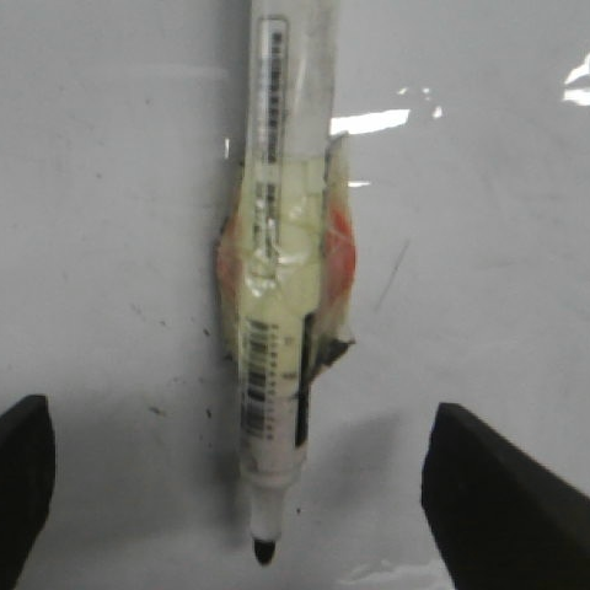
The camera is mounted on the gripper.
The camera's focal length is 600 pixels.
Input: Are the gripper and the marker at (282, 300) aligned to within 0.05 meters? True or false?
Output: true
